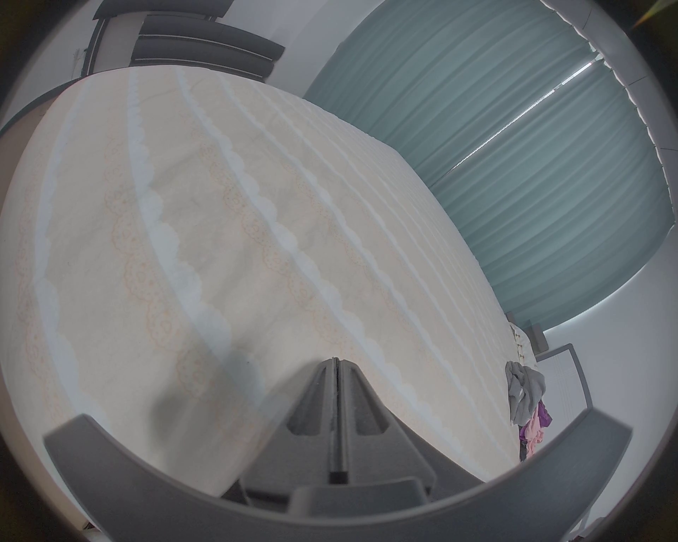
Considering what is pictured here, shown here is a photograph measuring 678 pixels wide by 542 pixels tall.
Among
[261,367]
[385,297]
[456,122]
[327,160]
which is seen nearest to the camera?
[261,367]

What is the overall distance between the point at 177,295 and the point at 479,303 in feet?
2.222

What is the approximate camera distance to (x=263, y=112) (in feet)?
0.702

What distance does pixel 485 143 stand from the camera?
0.954m

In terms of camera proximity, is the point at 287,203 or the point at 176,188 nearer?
the point at 176,188

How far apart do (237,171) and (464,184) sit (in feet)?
5.265

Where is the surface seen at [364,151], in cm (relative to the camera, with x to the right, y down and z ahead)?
(7.5, -33.2, 44.9)

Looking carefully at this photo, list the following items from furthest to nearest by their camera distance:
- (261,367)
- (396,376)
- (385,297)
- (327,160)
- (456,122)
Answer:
(456,122) > (327,160) > (385,297) > (396,376) > (261,367)

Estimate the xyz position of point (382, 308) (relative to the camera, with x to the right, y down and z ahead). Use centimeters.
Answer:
(4.2, 3.5, 16.8)

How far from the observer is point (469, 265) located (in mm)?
641

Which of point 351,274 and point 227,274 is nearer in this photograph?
point 227,274

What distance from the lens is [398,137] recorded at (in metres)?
1.283

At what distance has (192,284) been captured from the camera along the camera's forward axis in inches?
3.18

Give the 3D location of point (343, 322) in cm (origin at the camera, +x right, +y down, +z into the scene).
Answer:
(0.4, 3.8, 13.3)

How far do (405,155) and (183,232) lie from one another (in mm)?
1679

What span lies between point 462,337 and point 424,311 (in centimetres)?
13.1

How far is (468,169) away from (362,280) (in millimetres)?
1571

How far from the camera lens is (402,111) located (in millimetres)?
1173

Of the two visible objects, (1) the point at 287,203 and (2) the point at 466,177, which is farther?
(2) the point at 466,177

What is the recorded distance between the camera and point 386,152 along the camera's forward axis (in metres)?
0.715

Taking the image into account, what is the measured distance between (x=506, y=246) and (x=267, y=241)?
5.756 ft

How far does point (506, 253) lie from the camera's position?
45.89 inches

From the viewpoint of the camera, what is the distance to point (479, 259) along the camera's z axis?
130.4cm
